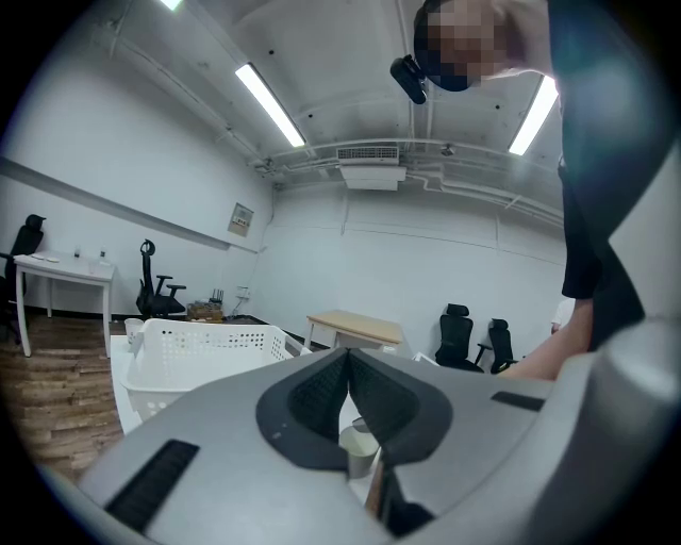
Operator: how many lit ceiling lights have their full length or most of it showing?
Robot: There are two long lit ceiling lights.
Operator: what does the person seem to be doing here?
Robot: Using a hand-held gripper at a table
Operator: which one closer to camera, the surface at column 395, row 312 or the basket at pixel column 203, row 357?
Robot: The basket at pixel column 203, row 357
Operator: The surface at column 439, row 264 or the surface at column 289, row 281, farther from camera?
Robot: The surface at column 289, row 281
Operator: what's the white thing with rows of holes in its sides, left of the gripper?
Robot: It's a white plastic basket.
